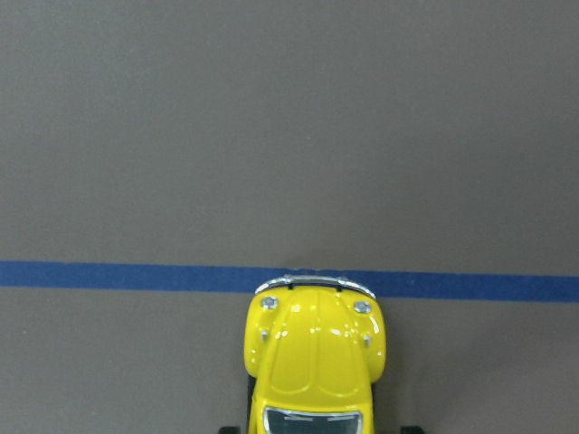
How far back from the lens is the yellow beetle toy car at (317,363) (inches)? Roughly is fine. 5 in
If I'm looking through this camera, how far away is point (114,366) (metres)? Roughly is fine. 0.16 m
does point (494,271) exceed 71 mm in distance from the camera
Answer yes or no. yes
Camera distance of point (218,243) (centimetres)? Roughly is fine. 16 cm
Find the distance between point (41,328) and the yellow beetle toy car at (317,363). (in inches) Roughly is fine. 4 in
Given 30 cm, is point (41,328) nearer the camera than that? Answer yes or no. yes
